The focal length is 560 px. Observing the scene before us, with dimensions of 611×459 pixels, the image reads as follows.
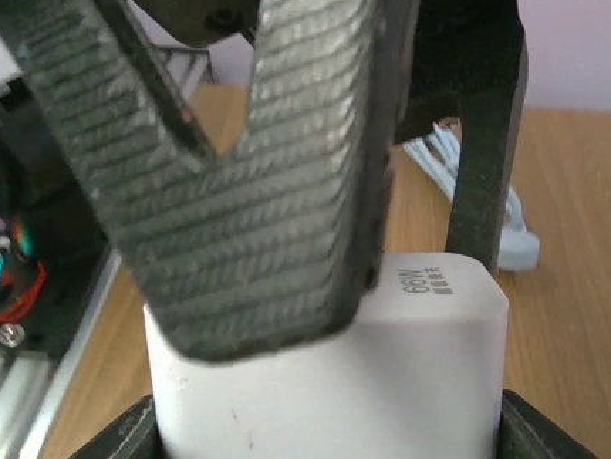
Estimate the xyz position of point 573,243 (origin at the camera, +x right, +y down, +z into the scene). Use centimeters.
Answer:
(22.1, 1.2, 45.0)

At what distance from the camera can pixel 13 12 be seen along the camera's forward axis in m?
0.06

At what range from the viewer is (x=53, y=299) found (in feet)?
1.30

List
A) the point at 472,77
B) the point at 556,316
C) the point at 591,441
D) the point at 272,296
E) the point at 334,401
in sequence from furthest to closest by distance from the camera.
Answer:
the point at 556,316 > the point at 591,441 > the point at 472,77 > the point at 334,401 > the point at 272,296

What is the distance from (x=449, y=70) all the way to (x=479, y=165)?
25mm

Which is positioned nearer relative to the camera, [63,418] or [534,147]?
[63,418]

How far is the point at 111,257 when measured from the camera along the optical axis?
1.420 ft

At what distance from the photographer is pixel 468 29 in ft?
0.40

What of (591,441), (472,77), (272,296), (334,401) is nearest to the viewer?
(272,296)

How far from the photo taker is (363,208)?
48mm

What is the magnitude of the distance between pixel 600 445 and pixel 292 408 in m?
0.33

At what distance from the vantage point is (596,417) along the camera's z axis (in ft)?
1.12

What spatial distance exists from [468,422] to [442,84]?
77 mm

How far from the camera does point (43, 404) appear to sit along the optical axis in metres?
0.35

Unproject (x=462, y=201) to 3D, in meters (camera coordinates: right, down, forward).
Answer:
(0.031, -0.006, 0.110)

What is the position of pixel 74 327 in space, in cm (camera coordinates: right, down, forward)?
(-15.7, 6.7, 38.2)

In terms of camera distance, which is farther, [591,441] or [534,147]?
[534,147]

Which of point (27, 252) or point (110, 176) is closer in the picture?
point (110, 176)

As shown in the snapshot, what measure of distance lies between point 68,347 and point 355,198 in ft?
1.23

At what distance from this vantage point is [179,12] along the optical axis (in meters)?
0.11

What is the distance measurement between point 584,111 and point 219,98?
1.293 feet

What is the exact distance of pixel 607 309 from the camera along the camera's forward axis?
15.87 inches

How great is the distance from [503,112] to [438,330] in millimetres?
62
